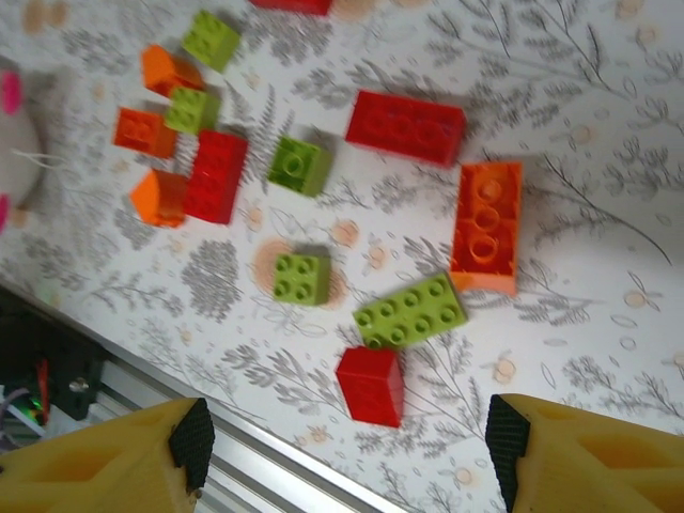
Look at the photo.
Query: A lid slides in horizontally and hides the small red brick at (x=371, y=386) only after hiding the long orange brick at (x=486, y=227). From which side of the image does it enter: right or left?
a: left
b: right
Result: b
Query: Tapping the long orange brick at (x=486, y=227) on its right edge sends it which way, toward the centre or away from the centre of the image?
a: away from the centre
b: toward the centre
Result: b
Query: If the robot collected items in top-down order as shown in the photo, which of the long orange brick at (x=486, y=227) or the small red brick at (x=371, y=386) would be collected later?
a: the long orange brick
b: the small red brick
Result: b
